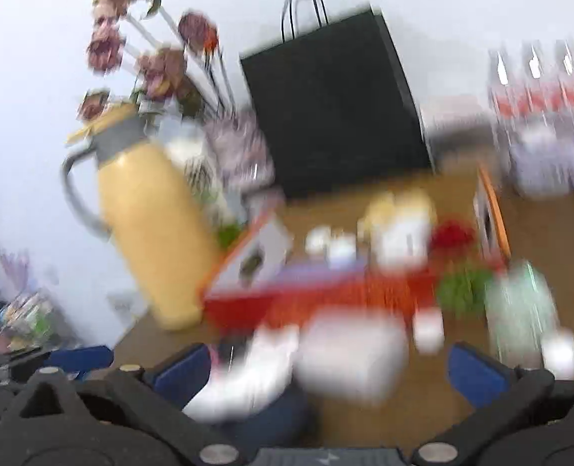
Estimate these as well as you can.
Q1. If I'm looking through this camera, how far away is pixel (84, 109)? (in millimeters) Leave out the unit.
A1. 654

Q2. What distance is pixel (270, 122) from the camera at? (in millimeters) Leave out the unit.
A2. 612

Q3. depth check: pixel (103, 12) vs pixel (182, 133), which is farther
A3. pixel (182, 133)

